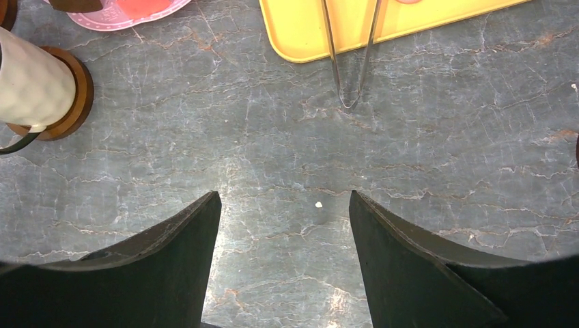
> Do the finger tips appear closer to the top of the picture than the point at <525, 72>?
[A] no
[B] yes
A
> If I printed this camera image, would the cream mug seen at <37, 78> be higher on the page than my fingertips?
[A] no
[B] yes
B
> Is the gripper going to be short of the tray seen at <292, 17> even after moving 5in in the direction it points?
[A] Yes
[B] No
A
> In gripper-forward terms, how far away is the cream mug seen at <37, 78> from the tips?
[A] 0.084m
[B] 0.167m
B
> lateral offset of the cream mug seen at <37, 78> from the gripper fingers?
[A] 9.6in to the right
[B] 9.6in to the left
B
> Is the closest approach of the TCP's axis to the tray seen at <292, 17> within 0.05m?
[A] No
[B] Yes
B
